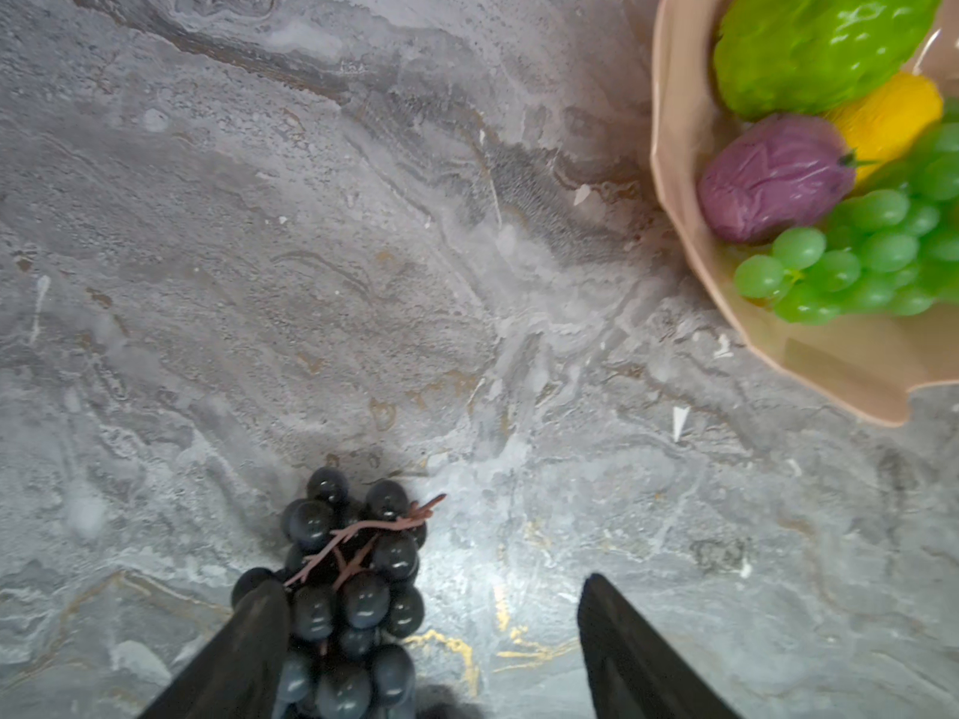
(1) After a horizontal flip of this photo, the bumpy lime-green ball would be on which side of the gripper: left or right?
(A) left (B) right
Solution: A
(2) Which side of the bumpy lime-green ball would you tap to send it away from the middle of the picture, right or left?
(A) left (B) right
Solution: A
